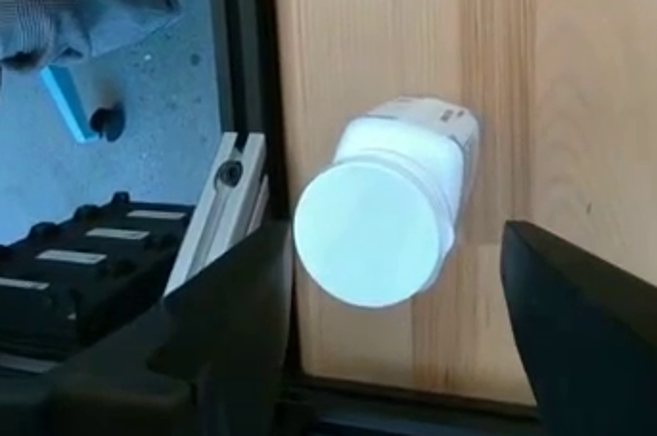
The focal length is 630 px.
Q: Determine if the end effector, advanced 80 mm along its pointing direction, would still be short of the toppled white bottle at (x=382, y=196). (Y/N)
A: N
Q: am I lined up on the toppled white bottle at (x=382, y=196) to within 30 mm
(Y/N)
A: Y
